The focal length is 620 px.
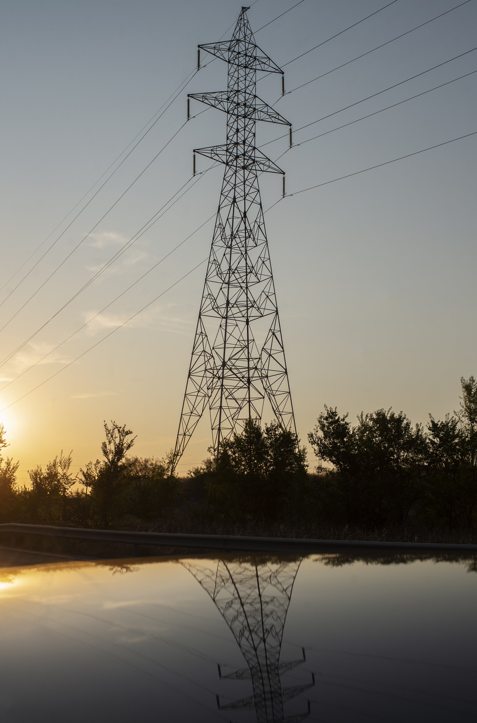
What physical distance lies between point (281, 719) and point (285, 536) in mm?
11648

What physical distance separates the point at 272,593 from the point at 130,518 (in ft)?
59.7

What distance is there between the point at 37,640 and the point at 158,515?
21329 millimetres

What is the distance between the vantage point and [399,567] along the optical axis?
28.0ft

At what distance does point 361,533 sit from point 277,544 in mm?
4746

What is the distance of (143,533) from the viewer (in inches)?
540

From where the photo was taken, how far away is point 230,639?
17.1 feet

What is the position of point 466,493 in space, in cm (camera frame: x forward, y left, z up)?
(2294, -847, -490)

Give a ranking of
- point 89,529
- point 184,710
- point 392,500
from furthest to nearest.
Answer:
1. point 392,500
2. point 89,529
3. point 184,710

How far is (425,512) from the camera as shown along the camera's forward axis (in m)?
23.2

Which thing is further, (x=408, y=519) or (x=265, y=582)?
(x=408, y=519)

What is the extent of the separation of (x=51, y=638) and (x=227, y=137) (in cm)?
2903

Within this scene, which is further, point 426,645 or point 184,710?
point 426,645

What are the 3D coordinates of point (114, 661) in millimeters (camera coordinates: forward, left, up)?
(4732, 947, -2298)

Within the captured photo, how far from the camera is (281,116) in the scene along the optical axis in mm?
31767

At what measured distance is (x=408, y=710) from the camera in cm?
365

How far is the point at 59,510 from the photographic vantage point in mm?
25116

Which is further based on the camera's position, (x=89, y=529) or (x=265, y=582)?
(x=89, y=529)

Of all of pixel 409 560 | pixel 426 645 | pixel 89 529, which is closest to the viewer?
pixel 426 645

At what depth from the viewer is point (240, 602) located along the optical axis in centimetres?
661

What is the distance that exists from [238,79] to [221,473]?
19.9 metres

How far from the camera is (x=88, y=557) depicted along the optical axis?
14151mm

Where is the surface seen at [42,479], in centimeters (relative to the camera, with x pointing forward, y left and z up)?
(3142, 994, -597)
